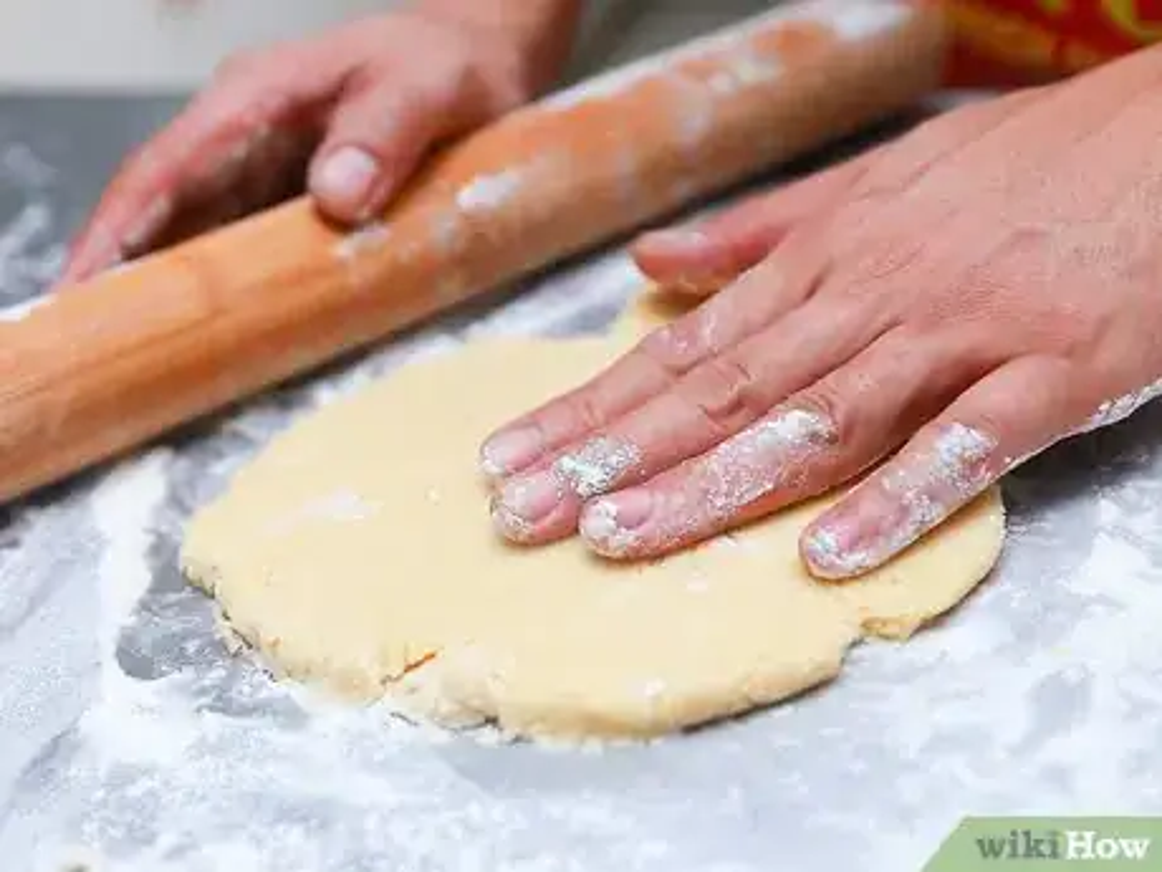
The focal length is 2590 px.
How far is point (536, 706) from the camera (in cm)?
51.1
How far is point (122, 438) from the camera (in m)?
0.589
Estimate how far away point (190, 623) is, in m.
0.554
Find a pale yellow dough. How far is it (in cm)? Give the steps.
Pixel: (524, 620)
Edges: (198, 521), (948, 605)
Apparent size = sqrt((948 - 198)**2 + (605 - 521)**2) = 755 px
Actual size ~ 15.5 cm
Distance = focal length * actual size / apparent size = 2590 * 15.5 / 755 = 53.2 cm
